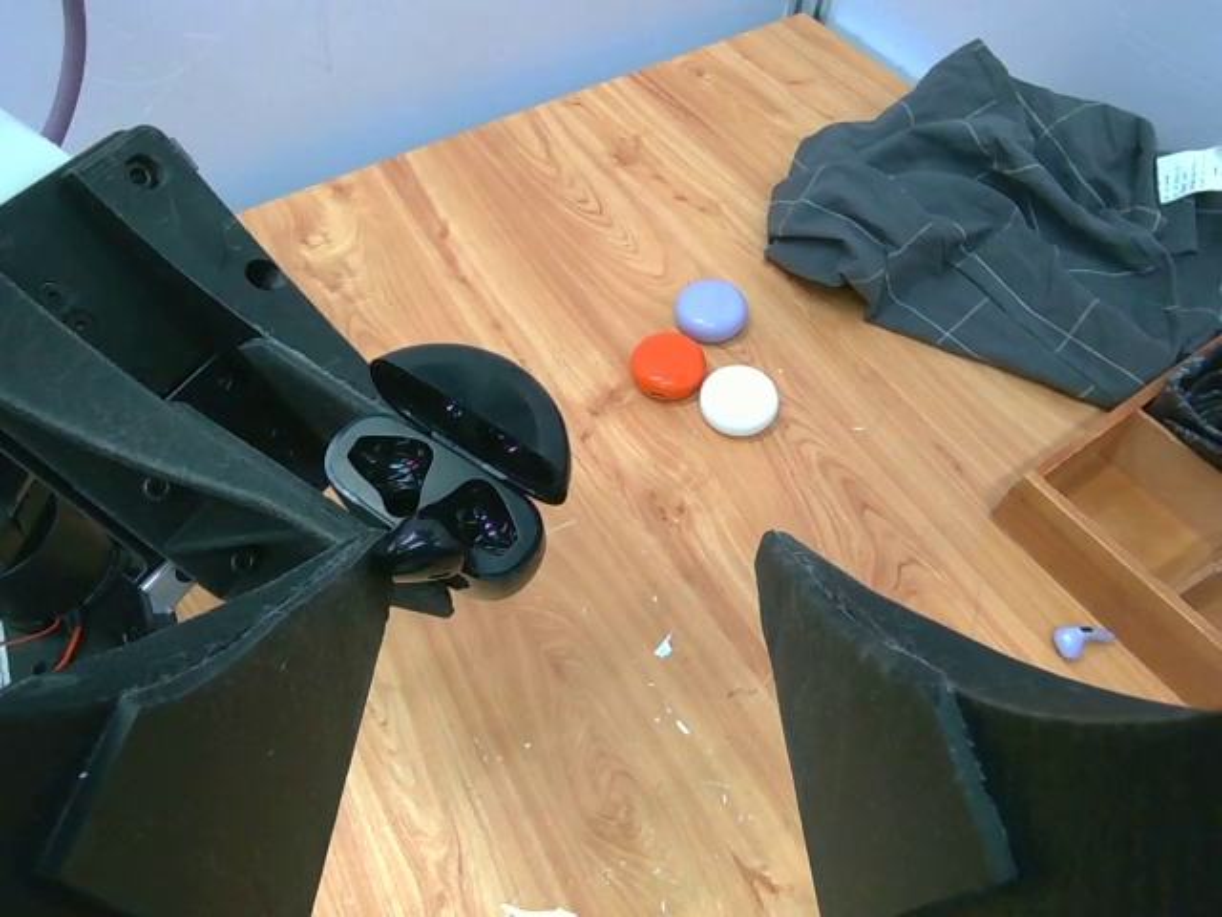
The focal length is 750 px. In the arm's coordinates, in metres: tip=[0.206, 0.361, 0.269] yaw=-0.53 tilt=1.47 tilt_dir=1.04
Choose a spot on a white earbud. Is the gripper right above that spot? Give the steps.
White earbud: at (1072, 639)
Going straight down, the gripper lands at: (596, 794)
Offset right in the image: about 0.248 m
Offset up in the image: about 0.071 m
Image right, in the arm's axes = (cos(yaw), sin(yaw)) = (cos(-0.53), sin(-0.53)) = (0.863, -0.506)
Image up, in the arm's axes = (-sin(yaw), cos(yaw)) = (0.506, 0.863)
Move = offset right * image right + offset up * image up = 0.248 * (0.863, -0.506) + 0.071 * (0.506, 0.863) = (0.250, -0.064) m
Target = tip + move = (0.206, 0.361) + (0.250, -0.064) = (0.456, 0.297) m
Distance to move = sqrt(0.250^2 + (-0.064)^2) = 0.258 m
Lined up (within 0.02 m)? 0.258 >= 0.02, so no
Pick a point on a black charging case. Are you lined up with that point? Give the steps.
Black charging case: at (472, 449)
Going straight down, the gripper lands at: (596, 794)
Offset right in the image: about -0.020 m
Offset up in the image: about 0.016 m
Image right, in the arm's axes = (cos(yaw), sin(yaw)) = (cos(-0.53), sin(-0.53)) = (0.863, -0.506)
Image up, in the arm's axes = (-sin(yaw), cos(yaw)) = (0.506, 0.863)
Move = offset right * image right + offset up * image up = -0.020 * (0.863, -0.506) + 0.016 * (0.506, 0.863) = (-0.009, 0.024) m
Target = tip + move = (0.206, 0.361) + (-0.009, 0.024) = (0.197, 0.385) m
Distance to move = sqrt((-0.009)^2 + 0.024^2) = 0.026 m
Lined up (within 0.02 m)? 0.026 >= 0.02, so no
